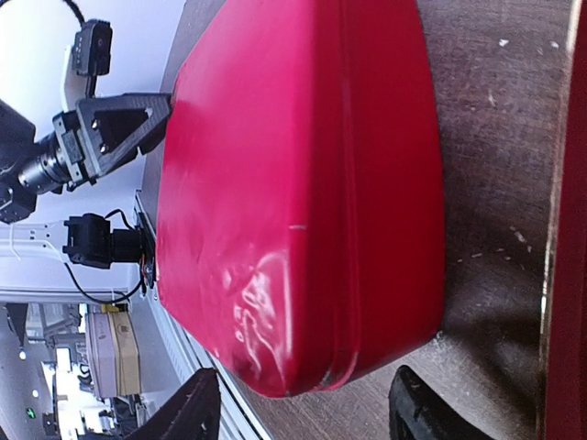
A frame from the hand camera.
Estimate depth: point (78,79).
Close to 21.4 centimeters.
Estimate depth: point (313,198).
Close to 7.4 centimeters.
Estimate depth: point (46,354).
Close to 274.3 centimeters.
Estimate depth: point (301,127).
Close to 7.5 centimeters.
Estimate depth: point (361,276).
Close to 8.1 centimeters.
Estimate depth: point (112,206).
Close to 66.2 centimeters.
